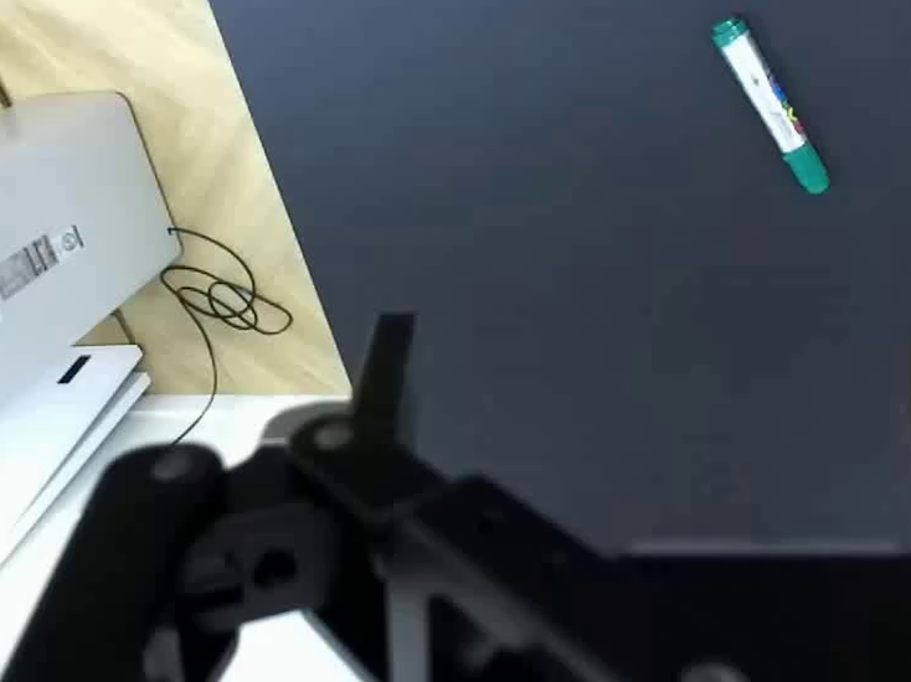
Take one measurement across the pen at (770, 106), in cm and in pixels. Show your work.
True size ≈ 12.1 cm
Endpoints: (724, 20), (818, 194)
Apparent size = √((818 - 724)² + (194 - 20)²) = 198 px
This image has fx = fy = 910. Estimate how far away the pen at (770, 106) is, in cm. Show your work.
Depth = focal length × true size / apparent size = 910 × 12.1 / 198 = 55.6 cm
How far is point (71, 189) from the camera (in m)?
1.571
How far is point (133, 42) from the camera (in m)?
1.620
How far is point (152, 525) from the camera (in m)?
0.096
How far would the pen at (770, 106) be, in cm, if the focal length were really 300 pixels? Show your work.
Depth = focal length × true size / apparent size = 300 × 12.1 / 198 = 18.3 cm
